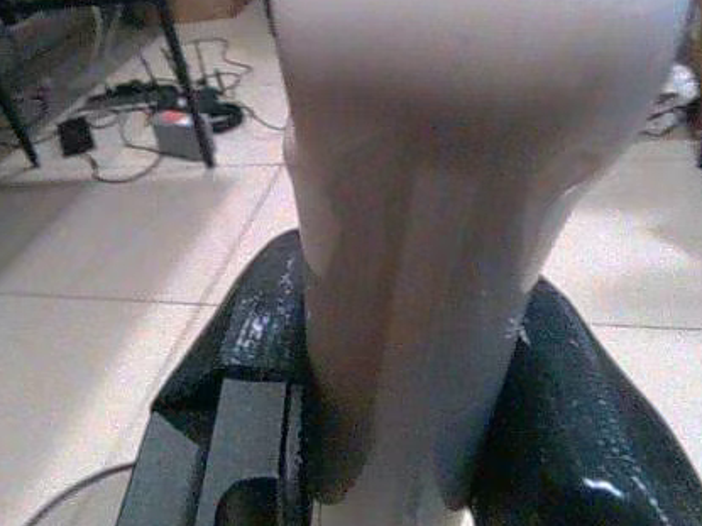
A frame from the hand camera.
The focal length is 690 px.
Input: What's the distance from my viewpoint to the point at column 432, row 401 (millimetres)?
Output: 64
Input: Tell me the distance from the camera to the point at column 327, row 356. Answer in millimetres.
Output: 65
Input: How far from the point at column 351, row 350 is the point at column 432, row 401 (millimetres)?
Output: 9
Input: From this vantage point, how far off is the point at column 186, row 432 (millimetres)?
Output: 61
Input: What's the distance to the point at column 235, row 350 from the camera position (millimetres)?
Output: 63
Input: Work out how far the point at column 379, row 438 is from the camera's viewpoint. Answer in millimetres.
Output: 68
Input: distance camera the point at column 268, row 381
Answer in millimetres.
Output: 62
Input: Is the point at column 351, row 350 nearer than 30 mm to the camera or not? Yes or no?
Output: no
